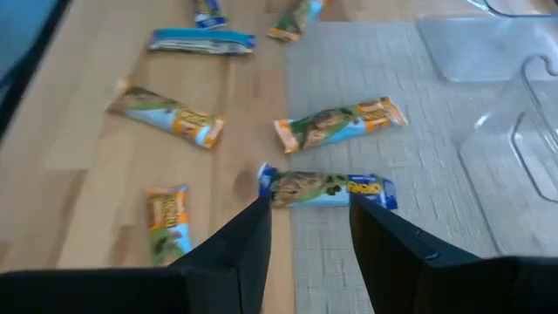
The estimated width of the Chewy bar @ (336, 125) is 1.3 in.
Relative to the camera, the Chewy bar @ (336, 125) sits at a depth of 11.7 in.
